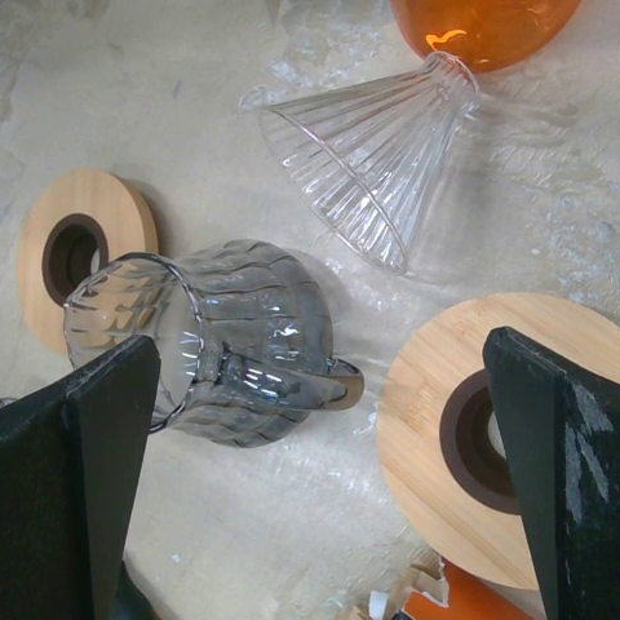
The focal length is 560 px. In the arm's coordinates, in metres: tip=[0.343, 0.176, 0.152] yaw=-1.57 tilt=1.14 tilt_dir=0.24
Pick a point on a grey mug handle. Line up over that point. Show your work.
Grey mug handle: at (286, 388)
Going straight down, the gripper lands at: (427, 439)
Gap right in the image ≈ -0.040 m
Gap up in the image ≈ 0.018 m
Image right, in the arm's axes = (cos(yaw), sin(yaw)) = (cos(-1.57), sin(-1.57)) = (0.001, -1.000)
Image up, in the arm's axes = (-sin(yaw), cos(yaw)) = (1.000, 0.001)
Move = gap right * image right + gap up * image up = -0.040 * (0.001, -1.000) + 0.018 * (1.000, 0.001) = (0.018, 0.040) m
Goal = tip + move = (0.343, 0.176) + (0.018, 0.040) = (0.361, 0.216) m
Distance to move = sqrt(0.018^2 + 0.040^2) = 0.044 m
Lined up before moving (within 0.02 m)? 0.044 >= 0.02, so no
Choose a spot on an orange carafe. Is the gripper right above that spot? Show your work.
Orange carafe: at (487, 31)
Going straight down, the gripper lands at: (427, 439)
Gap right in the image ≈ 0.045 m
Gap up in the image ≈ 0.168 m
Image right, in the arm's axes = (cos(yaw), sin(yaw)) = (cos(-1.57), sin(-1.57)) = (0.001, -1.000)
Image up, in the arm's axes = (-sin(yaw), cos(yaw)) = (1.000, 0.001)
Move = gap right * image right + gap up * image up = 0.045 * (0.001, -1.000) + 0.168 * (1.000, 0.001) = (0.168, -0.045) m
Goal = tip + move = (0.343, 0.176) + (0.168, -0.045) = (0.511, 0.131) m
Distance to move = sqrt(0.168^2 + (-0.045)^2) = 0.174 m
Lined up (within 0.02 m)? 0.174 >= 0.02, so no
